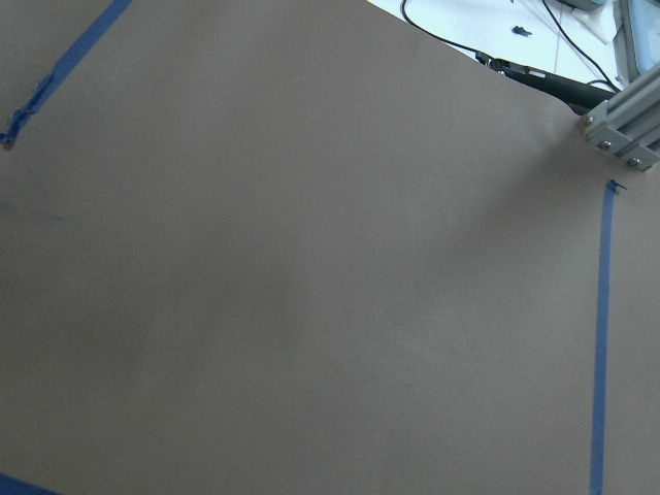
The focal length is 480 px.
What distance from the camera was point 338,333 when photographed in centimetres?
27.7

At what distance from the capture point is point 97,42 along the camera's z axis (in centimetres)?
30.0

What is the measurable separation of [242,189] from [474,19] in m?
0.476

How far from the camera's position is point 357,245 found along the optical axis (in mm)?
304

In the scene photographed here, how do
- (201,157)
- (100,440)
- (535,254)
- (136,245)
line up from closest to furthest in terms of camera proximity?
(100,440) → (136,245) → (201,157) → (535,254)

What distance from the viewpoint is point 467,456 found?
0.892ft

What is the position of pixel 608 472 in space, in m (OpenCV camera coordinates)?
(0.173, 0.138, 0.296)

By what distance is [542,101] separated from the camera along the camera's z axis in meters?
0.419

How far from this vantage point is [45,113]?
0.271m

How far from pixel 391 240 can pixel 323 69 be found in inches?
5.50

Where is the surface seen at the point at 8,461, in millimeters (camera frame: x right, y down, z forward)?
(-139, 91, 206)

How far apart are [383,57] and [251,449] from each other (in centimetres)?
29.9

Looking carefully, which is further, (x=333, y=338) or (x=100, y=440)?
(x=333, y=338)

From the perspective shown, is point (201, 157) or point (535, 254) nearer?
point (201, 157)

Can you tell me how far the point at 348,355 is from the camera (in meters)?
0.273

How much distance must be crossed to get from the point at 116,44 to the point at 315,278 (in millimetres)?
196

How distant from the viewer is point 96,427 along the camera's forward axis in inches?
8.70

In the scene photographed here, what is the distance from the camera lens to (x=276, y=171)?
0.306 meters

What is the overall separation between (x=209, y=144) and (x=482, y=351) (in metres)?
0.214

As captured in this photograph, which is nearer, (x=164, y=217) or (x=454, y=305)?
(x=164, y=217)

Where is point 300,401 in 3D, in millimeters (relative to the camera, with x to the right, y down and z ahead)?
(-16, 80, 255)

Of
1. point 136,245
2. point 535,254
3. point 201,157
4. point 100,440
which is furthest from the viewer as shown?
point 535,254

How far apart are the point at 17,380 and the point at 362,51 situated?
1.029 feet
